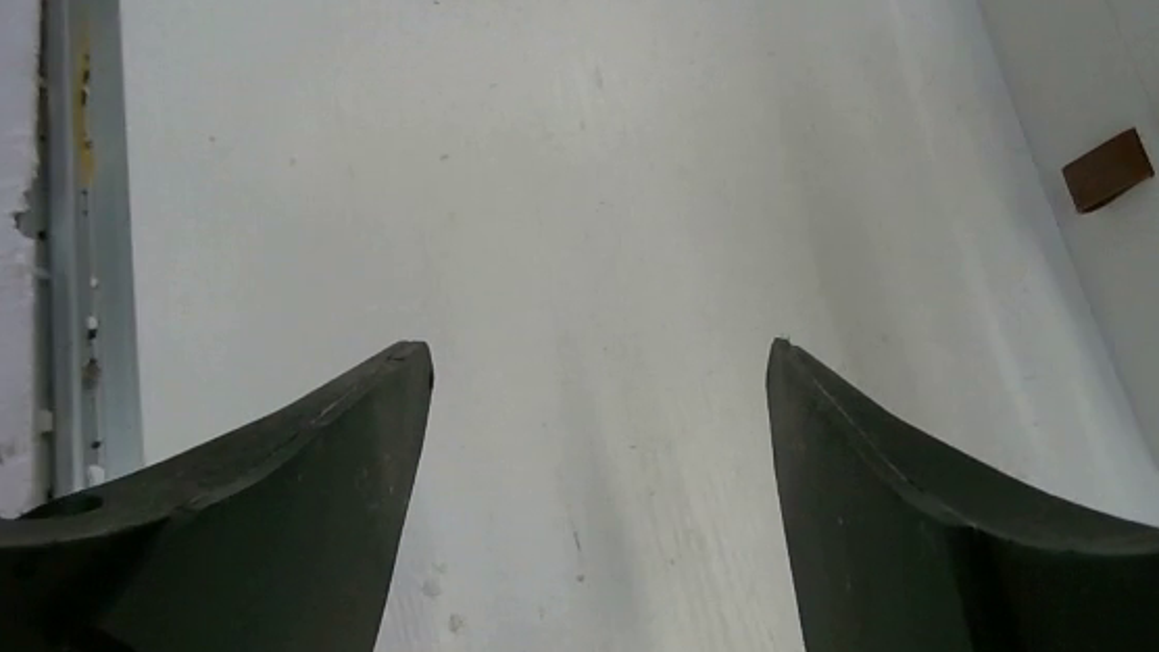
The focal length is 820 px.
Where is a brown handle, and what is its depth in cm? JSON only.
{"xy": [1116, 167], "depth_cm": 30.9}
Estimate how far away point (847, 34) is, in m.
0.387
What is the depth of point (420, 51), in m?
0.374
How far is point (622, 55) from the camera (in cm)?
37.8
